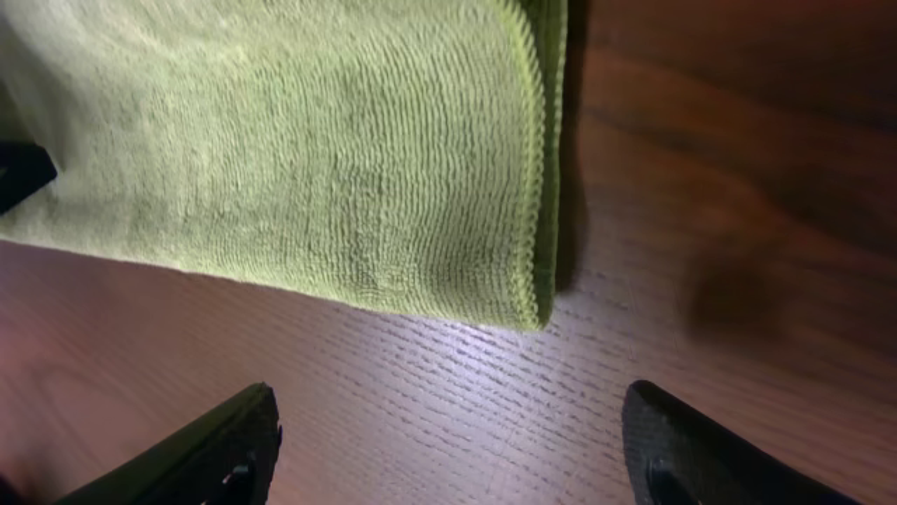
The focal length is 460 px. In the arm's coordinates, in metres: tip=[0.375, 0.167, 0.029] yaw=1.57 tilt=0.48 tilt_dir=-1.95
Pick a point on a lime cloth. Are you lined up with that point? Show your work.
Lime cloth: at (300, 146)
Going straight down, the gripper lands at: (507, 339)
Gap right in the picture ≈ -0.067 m
Gap up in the picture ≈ 0.053 m
Picture right, in the arm's axes = (cos(yaw), sin(yaw)) = (cos(1.57), sin(1.57)) = (0.001, 1.000)
Picture up, in the arm's axes = (-sin(yaw), cos(yaw)) = (-1.000, 0.001)
Move = gap right × picture right + gap up × picture up = -0.067 × (0.001, 1.000) + 0.053 × (-1.000, 0.001) = (-0.053, -0.067) m
Goal = tip + move = (0.375, 0.167) + (-0.053, -0.067) = (0.322, 0.100) m
Length of the move = √((-0.053)² + (-0.067)²) = 0.085 m
Lined up (within 0.02 m)? 0.085 ≥ 0.02, so no
